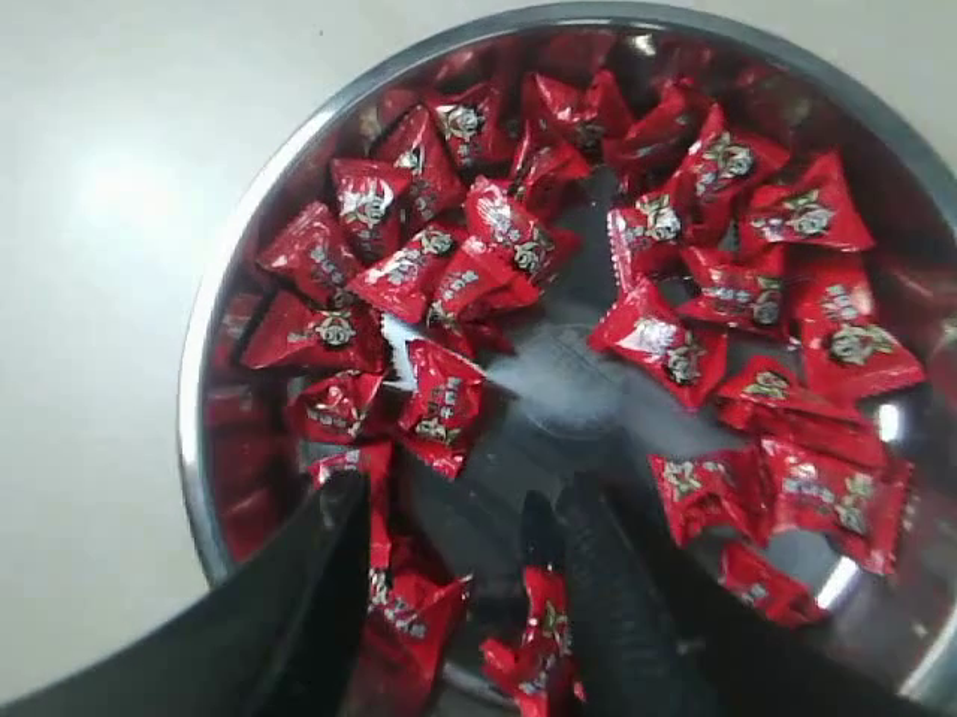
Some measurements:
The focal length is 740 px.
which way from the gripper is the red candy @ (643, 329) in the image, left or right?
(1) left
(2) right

2

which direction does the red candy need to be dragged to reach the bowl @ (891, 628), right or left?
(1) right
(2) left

1

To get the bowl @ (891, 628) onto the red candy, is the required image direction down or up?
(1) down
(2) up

2

